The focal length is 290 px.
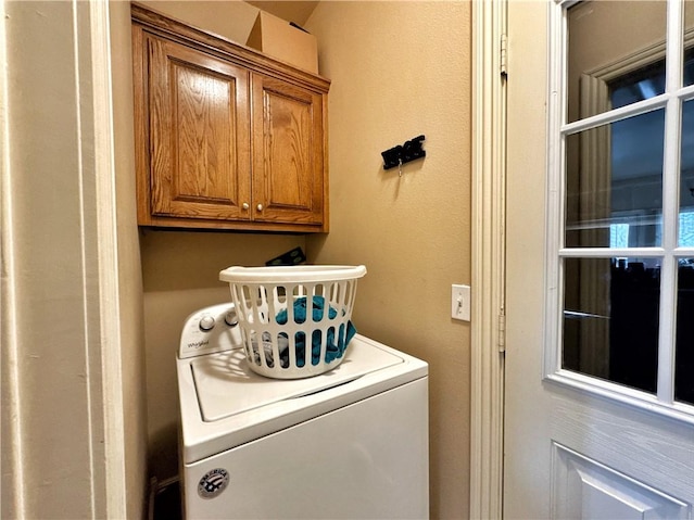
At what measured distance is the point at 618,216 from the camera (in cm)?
69

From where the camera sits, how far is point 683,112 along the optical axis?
23.4 inches

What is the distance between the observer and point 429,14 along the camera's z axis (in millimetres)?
1022

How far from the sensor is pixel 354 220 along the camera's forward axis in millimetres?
1381

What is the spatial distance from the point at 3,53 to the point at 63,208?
0.13 metres

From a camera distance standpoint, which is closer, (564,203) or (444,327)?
(564,203)

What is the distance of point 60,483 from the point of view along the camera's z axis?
28 centimetres

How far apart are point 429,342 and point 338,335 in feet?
1.28

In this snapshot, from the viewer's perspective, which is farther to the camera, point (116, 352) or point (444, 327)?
point (444, 327)

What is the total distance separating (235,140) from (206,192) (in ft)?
0.83

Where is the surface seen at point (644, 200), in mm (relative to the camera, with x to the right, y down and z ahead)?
(660, -132, 651)

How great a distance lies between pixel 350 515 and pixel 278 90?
1563mm

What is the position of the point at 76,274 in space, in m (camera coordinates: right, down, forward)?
(-0.27, 0.01, 0.29)

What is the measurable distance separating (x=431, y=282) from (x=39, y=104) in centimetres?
100

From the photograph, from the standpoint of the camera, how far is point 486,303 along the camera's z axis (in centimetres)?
89

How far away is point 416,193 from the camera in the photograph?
42.9 inches

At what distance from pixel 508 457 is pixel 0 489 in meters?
1.07

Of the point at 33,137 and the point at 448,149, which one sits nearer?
the point at 33,137

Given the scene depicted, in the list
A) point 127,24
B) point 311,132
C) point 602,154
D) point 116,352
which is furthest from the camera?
point 311,132

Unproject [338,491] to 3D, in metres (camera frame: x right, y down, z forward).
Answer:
(-0.02, 0.57, 0.72)

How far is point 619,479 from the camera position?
69cm

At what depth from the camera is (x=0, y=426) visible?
25 centimetres

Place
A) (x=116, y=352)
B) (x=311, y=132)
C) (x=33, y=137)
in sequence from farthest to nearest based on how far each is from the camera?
(x=311, y=132) → (x=116, y=352) → (x=33, y=137)
